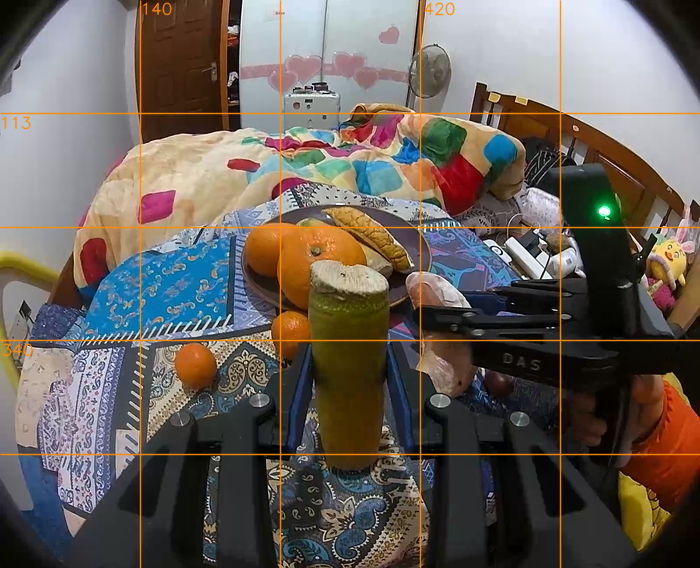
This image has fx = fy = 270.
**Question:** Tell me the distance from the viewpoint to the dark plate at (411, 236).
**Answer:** About 29.9 centimeters

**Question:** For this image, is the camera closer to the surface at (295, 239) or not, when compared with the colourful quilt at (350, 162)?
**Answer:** Yes

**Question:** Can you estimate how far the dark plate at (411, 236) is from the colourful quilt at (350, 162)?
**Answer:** About 38.1 centimeters

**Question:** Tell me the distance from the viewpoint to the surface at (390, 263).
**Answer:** About 23.6 centimeters

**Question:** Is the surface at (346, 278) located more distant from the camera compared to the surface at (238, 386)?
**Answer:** No

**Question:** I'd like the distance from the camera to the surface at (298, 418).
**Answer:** About 7.6 centimeters

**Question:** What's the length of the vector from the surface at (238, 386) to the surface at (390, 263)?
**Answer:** About 16.2 centimeters

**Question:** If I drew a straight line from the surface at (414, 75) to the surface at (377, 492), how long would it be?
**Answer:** About 190.5 centimeters

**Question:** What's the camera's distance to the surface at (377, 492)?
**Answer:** About 12.1 centimeters

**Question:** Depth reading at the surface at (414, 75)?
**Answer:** About 130.6 centimeters

